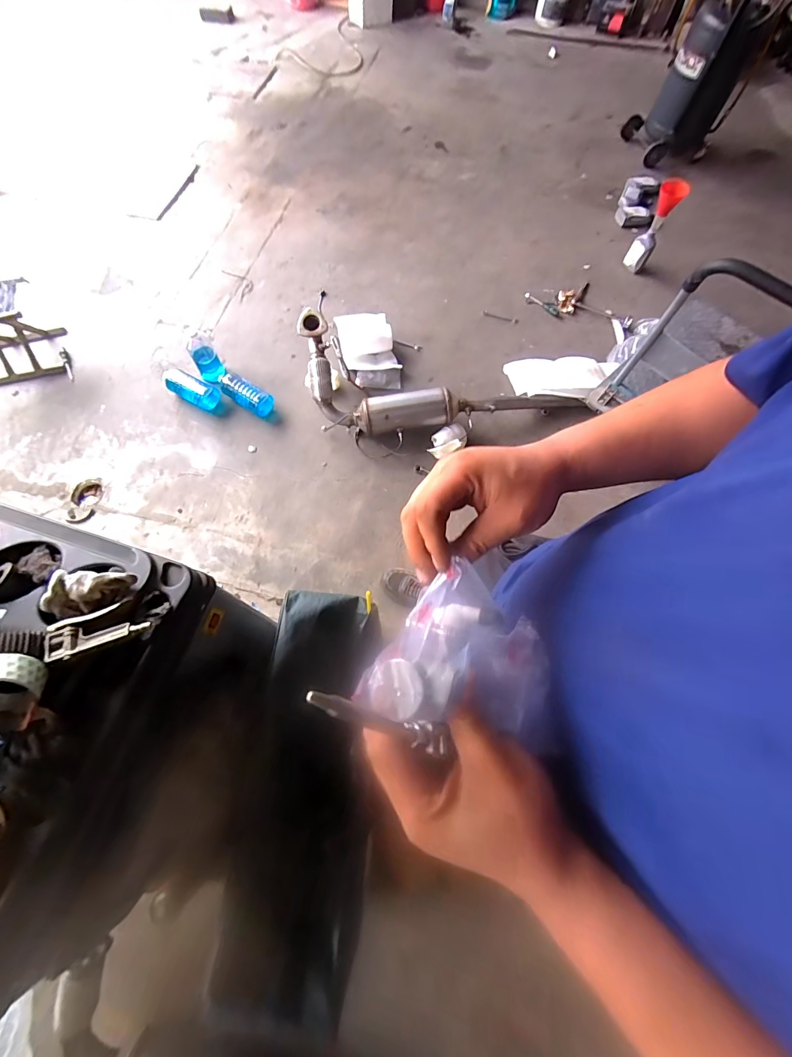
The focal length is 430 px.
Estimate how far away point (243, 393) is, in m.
1.627
